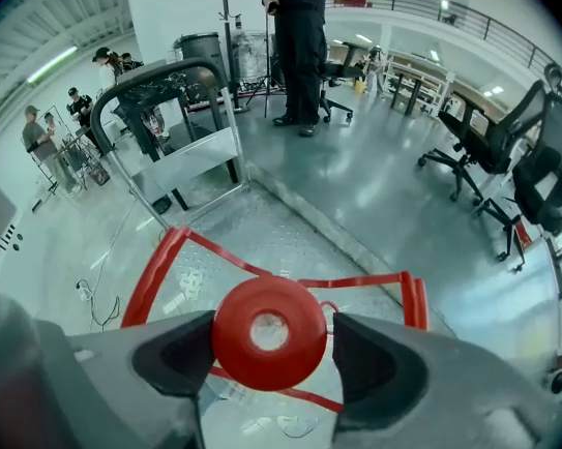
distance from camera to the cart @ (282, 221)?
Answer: 751 millimetres
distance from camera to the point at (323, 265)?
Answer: 621 millimetres
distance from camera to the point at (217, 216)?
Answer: 772 millimetres
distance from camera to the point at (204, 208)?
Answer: 780 millimetres
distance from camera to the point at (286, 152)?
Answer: 940 millimetres
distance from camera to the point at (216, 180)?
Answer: 1224 millimetres
